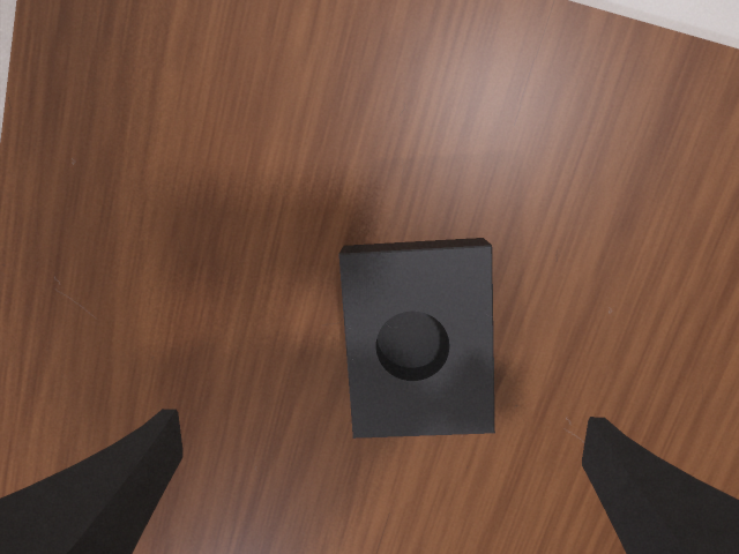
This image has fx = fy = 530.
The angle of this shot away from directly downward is 12°.
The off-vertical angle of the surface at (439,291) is 90°.
